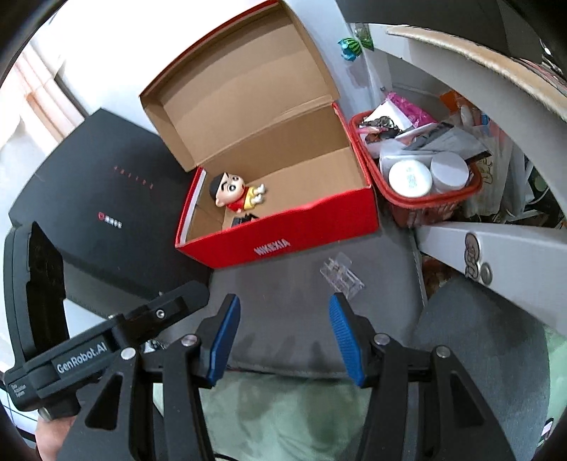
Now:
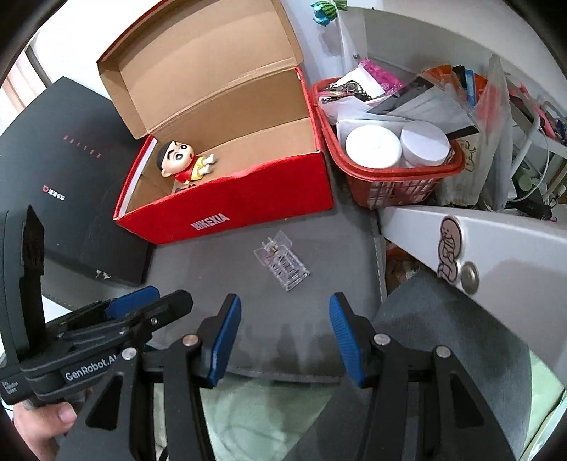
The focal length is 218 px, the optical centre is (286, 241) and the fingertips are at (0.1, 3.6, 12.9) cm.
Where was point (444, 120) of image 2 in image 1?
[463, 148]
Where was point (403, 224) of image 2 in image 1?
[437, 239]
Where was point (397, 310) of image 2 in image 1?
[435, 312]
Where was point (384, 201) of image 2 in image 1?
[420, 220]
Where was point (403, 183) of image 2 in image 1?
[434, 206]
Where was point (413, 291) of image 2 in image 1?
[447, 294]
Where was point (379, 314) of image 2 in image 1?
[421, 317]
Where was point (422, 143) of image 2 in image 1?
[448, 172]
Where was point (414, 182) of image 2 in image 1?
[443, 204]
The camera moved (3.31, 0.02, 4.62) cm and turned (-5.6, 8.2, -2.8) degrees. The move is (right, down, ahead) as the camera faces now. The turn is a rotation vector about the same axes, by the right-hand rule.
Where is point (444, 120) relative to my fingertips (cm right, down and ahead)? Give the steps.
Same point in image 1: (463, 148)
Lens distortion: too large to triangulate
Depth by eye ≈ 13.6 cm
Right of the camera ≈ 14.5 cm
Down from the camera ≈ -11.1 cm
Offset = (right, down, depth) − fingertips = (14.5, -11.1, 13.6) − (0.1, 3.6, 12.9) = (14.4, -14.7, 0.7) cm
Is that point where the fingertips would close? no
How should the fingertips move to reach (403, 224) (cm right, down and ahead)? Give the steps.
Same point in image 1: (437, 239)
Lens distortion: too large to triangulate
Depth by eye ≈ 17.9 cm
Right of the camera ≈ 10.8 cm
Down from the camera ≈ -1.6 cm
Offset = (right, down, depth) − fingertips = (10.8, -1.6, 17.9) − (0.1, 3.6, 12.9) = (10.7, -5.2, 5.0) cm
Is that point where the fingertips would close? no
